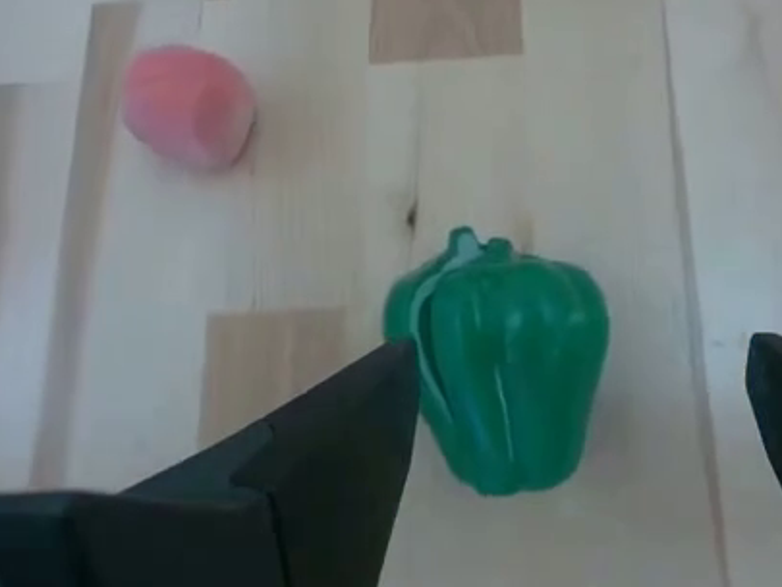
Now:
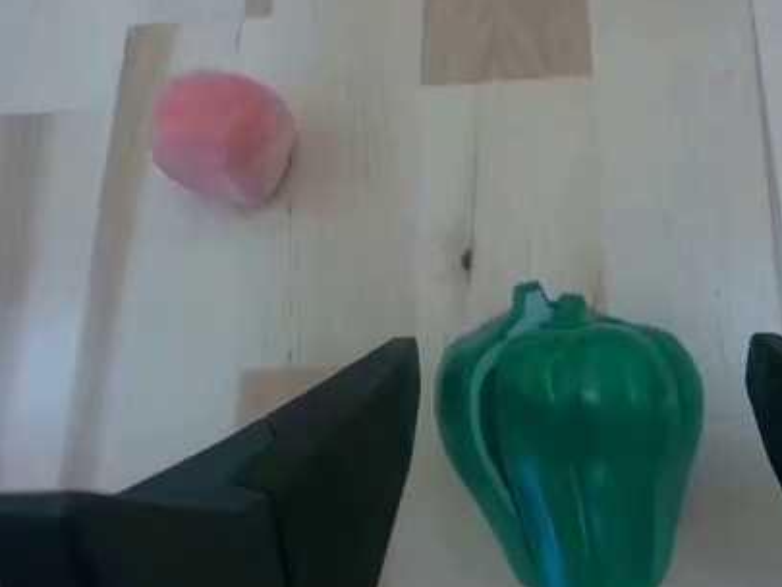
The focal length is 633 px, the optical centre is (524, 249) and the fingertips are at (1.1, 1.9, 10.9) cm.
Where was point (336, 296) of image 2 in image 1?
[295, 249]
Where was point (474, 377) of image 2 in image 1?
[413, 303]
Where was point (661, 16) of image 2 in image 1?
[584, 4]
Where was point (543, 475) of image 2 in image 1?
[473, 386]
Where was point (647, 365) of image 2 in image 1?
[561, 293]
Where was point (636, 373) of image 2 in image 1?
[551, 299]
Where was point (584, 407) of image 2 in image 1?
[507, 327]
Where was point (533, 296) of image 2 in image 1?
[465, 238]
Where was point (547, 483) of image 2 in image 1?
[477, 392]
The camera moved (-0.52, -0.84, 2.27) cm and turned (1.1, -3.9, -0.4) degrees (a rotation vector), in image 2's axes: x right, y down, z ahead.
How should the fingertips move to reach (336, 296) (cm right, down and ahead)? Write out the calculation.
Match in image 1: (295, 249)
Lens distortion: small
Corrected for the turn = (295, 249) rotated by (-1.1, 3.9, 0.4) degrees = (343, 260)
Disparity in y = 260 - 296 = -36 px
Pixels from centre = 260 - 249 = 11 px
Depth = (focal length * move down - pixels from centre * move ahead) / disparity = (633 * (-0.84) - 11 * 2.27) / (-36) = (-531.72 - 24.97) / (-36) = -556.69 / (-36) = 15.5 cm
Right of the camera = (x - centre x) * depth / focal length = (336 - 524) * 15.5 / 633 = -4.6 cm
Down from the camera = (y - centre y) * depth / focal length = (296 - 249) * 15.5 / 633 = 1.2 cm
Offset = (right, down, depth) - fingertips = (-4.6, 1.2, 15.5) - (1.1, 1.9, 10.9) = (-5.7, -0.7, 4.6) cm
Is that point where the fingertips would close? no
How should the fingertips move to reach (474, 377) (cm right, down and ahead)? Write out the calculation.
Match in image 1: (413, 303)
Lens distortion: small
Corrected for the turn = (413, 303) rotated by (-1.1, 3.9, 0.4) degrees = (456, 314)
Disparity in y = 314 - 377 = -63 px
Pixels from centre = 314 - 249 = 65 px
Depth = (focal length * move down - pixels from centre * move ahead) / disparity = (633 * (-0.84) - 65 * 2.27) / (-63) = (-531.72 - 147.55) / (-63) = -679.27 / (-63) = 10.8 cm
Right of the camera = (x - centre x) * depth / focal length = (474 - 524) * 10.8 / 633 = -0.9 cm
Down from the camera = (y - centre y) * depth / focal length = (377 - 249) * 10.8 / 633 = 2.2 cm
Offset = (right, down, depth) - fingertips = (-0.9, 2.2, 10.8) - (1.1, 1.9, 10.9) = (-2.0, 0.3, -0.1) cm
Is that point where the fingertips would close? yes
